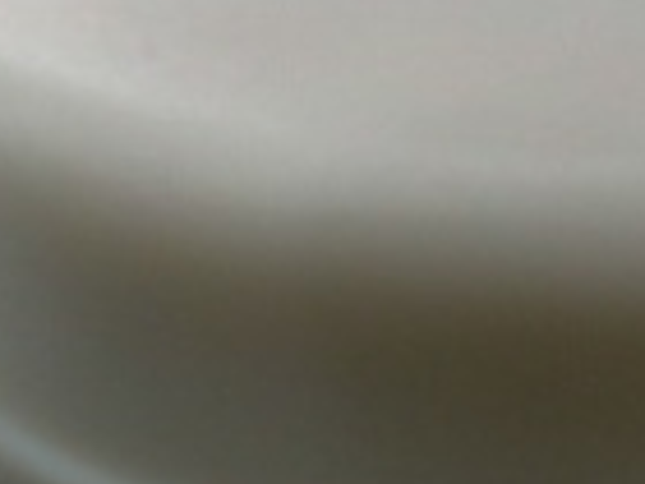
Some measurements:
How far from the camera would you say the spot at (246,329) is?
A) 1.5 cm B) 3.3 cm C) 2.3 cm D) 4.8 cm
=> D) 4.8 cm
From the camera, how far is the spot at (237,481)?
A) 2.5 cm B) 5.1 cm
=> B) 5.1 cm
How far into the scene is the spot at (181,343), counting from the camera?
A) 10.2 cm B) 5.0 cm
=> B) 5.0 cm
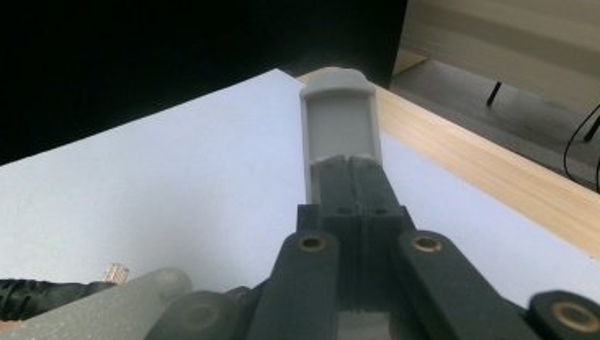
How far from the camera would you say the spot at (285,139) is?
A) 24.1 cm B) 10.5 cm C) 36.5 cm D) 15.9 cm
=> C) 36.5 cm
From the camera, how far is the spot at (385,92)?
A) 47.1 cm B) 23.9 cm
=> A) 47.1 cm
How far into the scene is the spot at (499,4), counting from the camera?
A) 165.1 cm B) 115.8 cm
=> B) 115.8 cm
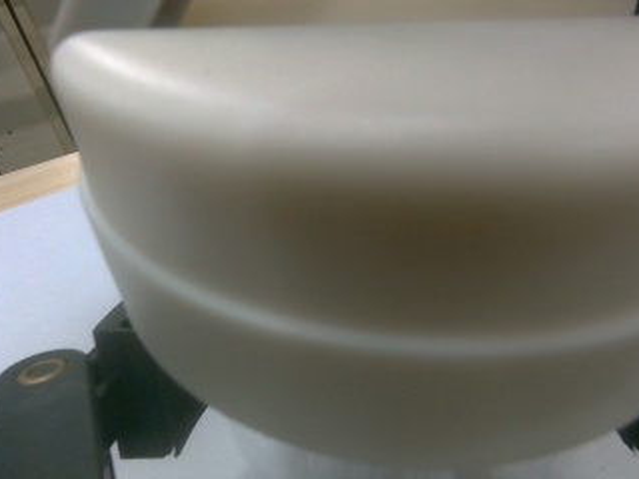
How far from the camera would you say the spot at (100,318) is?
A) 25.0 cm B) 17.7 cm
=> B) 17.7 cm
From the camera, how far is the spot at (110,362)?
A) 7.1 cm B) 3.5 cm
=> A) 7.1 cm
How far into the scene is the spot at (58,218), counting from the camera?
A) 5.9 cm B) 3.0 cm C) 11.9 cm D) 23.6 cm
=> D) 23.6 cm
